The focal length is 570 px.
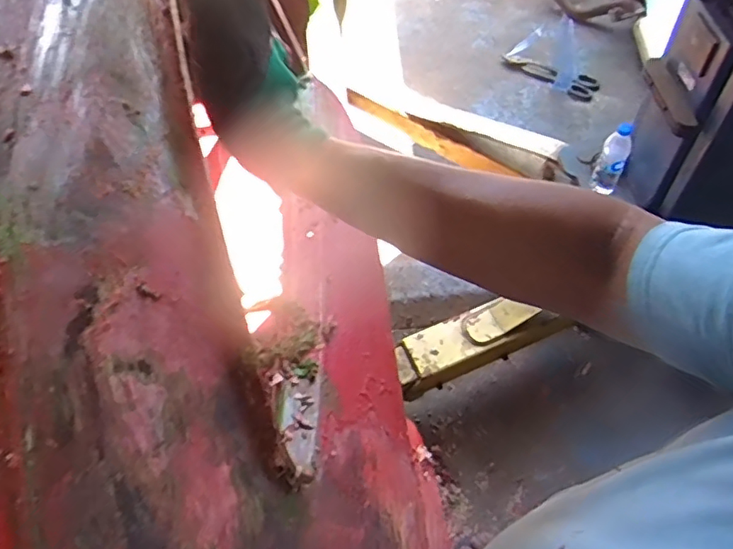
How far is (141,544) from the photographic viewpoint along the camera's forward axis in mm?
341

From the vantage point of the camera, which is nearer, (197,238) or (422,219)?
(422,219)

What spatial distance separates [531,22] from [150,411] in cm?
233.5

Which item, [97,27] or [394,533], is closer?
[97,27]

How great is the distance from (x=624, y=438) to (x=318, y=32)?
1.493 m

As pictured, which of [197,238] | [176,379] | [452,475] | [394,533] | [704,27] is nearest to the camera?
[176,379]

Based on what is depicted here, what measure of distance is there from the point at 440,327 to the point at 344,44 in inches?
42.22

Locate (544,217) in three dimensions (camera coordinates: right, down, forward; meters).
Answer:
(0.119, -0.038, 0.372)

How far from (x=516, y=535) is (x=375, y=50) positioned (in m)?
1.910

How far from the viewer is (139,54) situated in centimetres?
43.8

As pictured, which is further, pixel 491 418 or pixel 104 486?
pixel 491 418

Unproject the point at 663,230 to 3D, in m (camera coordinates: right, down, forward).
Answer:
(0.188, -0.028, 0.348)

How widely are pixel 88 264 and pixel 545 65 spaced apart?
2.118 m

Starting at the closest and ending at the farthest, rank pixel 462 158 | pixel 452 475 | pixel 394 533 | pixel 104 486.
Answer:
pixel 104 486 → pixel 394 533 → pixel 452 475 → pixel 462 158

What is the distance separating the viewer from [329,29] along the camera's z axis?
1.857 m

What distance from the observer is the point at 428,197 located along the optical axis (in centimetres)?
38.9

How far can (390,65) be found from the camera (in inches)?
81.08

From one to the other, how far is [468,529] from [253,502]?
1040 millimetres

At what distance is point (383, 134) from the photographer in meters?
1.930

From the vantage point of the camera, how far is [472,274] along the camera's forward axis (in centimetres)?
41.7

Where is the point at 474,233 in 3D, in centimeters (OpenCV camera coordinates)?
(7.6, -2.9, 39.5)

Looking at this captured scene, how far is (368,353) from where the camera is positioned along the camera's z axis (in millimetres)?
693

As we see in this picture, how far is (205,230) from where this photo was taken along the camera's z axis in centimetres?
45.1
